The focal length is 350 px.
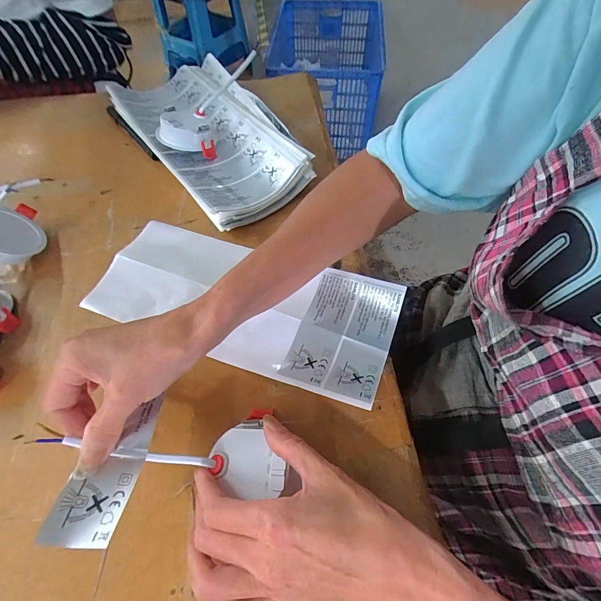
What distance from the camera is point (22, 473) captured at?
0.881 ft

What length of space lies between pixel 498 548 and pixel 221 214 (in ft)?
1.393

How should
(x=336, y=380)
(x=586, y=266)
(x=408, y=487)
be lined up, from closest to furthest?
(x=586, y=266) < (x=408, y=487) < (x=336, y=380)

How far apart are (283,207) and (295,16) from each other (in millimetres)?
1998

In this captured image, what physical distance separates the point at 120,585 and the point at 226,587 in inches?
3.61

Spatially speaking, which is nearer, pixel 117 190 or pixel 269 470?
pixel 269 470

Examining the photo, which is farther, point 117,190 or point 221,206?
point 117,190

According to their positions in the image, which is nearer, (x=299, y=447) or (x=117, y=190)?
(x=299, y=447)

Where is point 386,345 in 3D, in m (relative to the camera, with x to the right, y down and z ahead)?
(0.078, 0.040, 0.314)

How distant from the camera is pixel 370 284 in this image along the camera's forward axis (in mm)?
334

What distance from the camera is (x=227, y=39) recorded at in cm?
200.5

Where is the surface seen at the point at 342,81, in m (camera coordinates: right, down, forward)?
(0.168, -0.881, 1.401)

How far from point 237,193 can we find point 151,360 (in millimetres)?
246

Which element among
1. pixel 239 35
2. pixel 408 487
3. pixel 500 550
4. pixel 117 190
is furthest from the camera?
pixel 239 35

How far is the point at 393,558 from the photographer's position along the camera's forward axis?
0.612 feet

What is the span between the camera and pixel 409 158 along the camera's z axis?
273mm

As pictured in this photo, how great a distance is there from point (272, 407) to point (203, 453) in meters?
0.064

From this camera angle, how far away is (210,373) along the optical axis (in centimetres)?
30.7

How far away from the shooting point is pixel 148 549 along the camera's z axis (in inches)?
9.57

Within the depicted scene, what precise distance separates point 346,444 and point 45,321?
30.7 centimetres

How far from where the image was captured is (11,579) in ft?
0.773

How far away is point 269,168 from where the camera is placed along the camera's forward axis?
1.357 ft

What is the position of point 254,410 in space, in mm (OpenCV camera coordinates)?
(-38, 91, 287)
